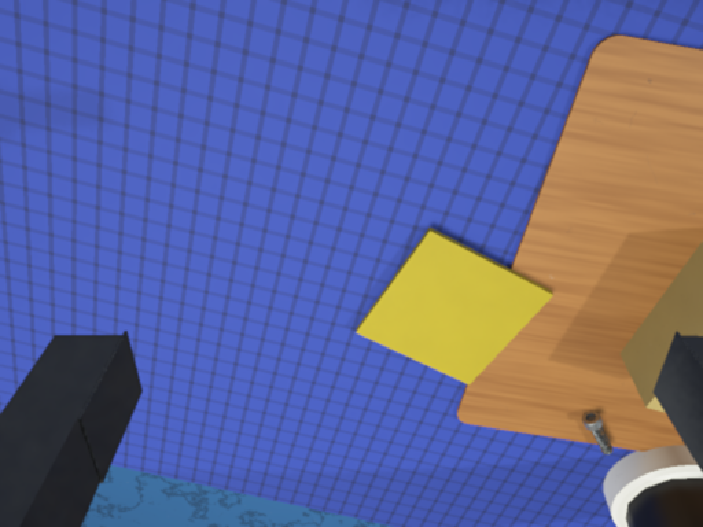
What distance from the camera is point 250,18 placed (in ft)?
0.894

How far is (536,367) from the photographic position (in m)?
0.376

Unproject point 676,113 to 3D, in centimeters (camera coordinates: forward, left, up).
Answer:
(28.2, -15.8, 7.3)

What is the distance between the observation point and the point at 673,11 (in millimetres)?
260

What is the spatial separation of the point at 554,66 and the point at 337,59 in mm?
104

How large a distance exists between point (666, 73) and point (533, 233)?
10.1cm

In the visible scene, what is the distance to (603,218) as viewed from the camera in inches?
12.41

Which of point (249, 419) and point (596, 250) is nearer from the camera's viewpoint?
point (596, 250)

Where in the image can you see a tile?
(452, 308)

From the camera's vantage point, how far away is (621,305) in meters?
0.346

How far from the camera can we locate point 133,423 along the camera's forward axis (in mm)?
434

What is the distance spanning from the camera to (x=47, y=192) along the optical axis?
0.331m

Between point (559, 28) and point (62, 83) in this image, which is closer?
point (559, 28)

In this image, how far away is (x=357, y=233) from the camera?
0.333 metres

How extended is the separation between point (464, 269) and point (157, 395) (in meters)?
0.240

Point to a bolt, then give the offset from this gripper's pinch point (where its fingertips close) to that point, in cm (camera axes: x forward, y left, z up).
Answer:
(597, 431), offset (27.1, -15.7, -9.3)

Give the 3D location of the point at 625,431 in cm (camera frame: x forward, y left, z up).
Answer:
(40.4, -19.1, -11.7)

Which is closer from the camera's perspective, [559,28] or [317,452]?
[559,28]

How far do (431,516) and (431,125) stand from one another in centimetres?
33.3
